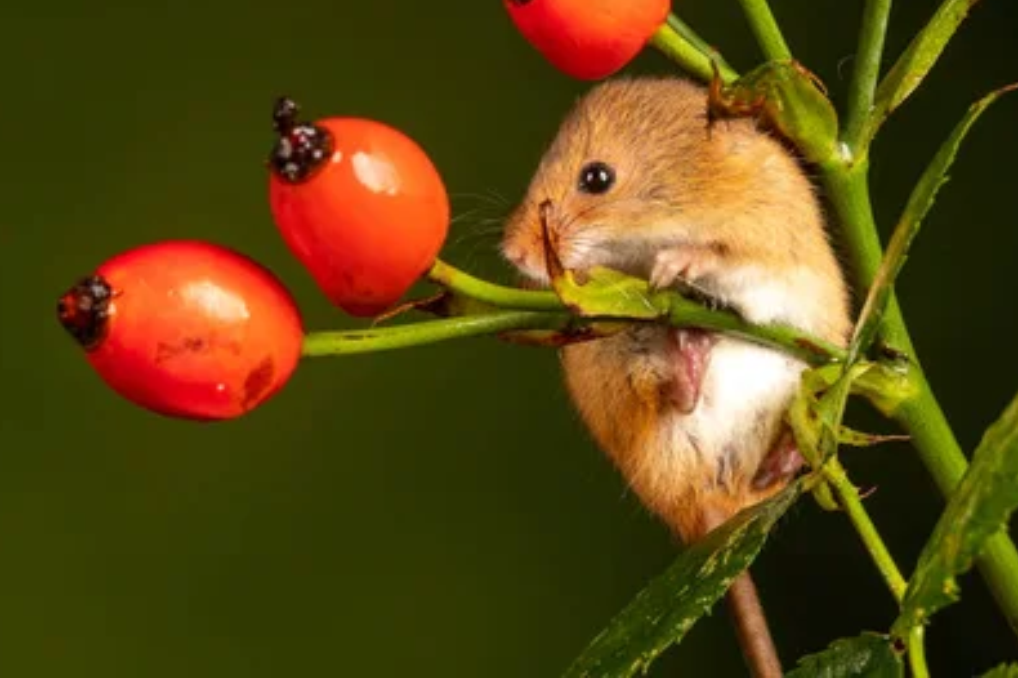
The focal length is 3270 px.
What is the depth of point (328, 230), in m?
0.233
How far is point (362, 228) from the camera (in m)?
0.233
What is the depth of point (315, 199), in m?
0.232
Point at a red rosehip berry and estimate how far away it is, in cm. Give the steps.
Location: (186, 328)
Edge pixels: (60, 302), (300, 351)
Size in pixels = √((300 − 60)² + (351 − 302)²) = 245 px
True size ≈ 1.8 cm
Depth = focal length × true size / size in pixels = 3270 × 1.8 / 245 = 24.0 cm
